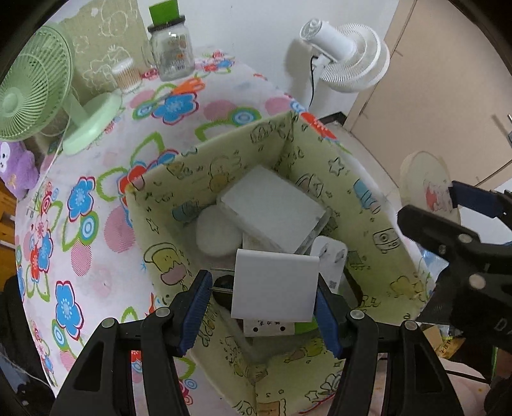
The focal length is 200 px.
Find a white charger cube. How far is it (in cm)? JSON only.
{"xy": [274, 286], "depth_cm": 9.6}
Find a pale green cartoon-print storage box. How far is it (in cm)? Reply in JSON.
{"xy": [297, 380], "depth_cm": 10.7}
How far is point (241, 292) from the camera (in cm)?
9.7
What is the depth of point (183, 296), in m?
0.09
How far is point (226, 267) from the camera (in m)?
0.19
